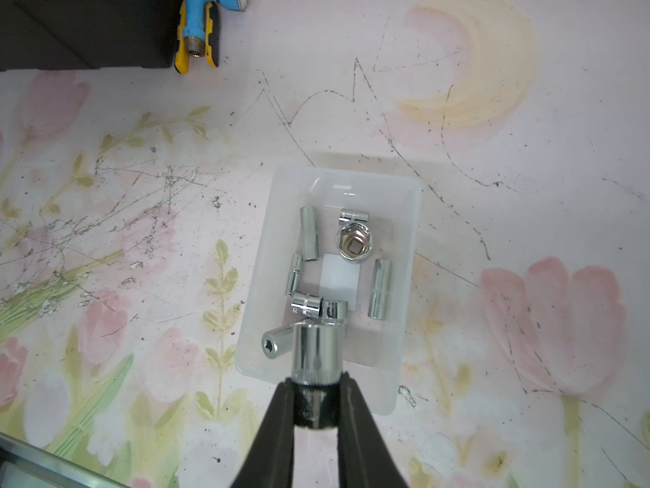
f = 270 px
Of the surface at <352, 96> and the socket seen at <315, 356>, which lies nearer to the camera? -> socket seen at <315, 356>
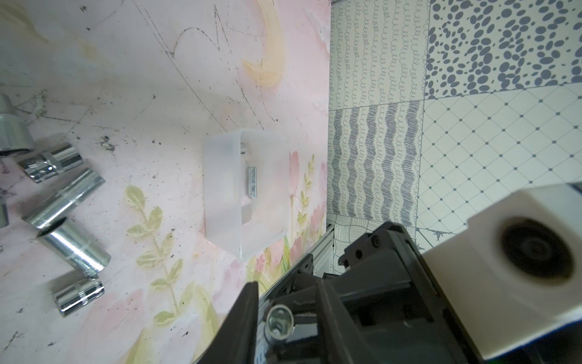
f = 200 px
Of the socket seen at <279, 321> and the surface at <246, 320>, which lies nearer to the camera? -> surface at <246, 320>
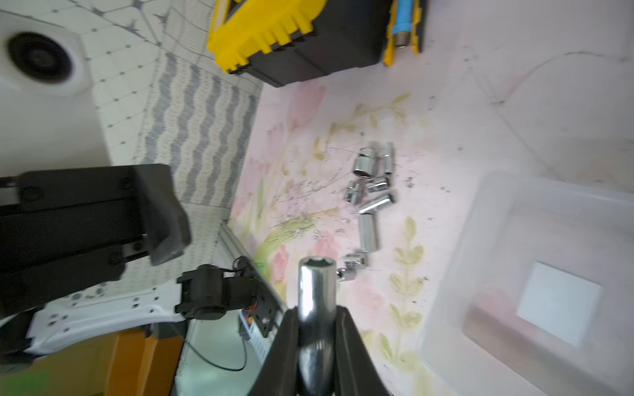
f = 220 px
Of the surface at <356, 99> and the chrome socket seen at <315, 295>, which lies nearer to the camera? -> chrome socket seen at <315, 295>
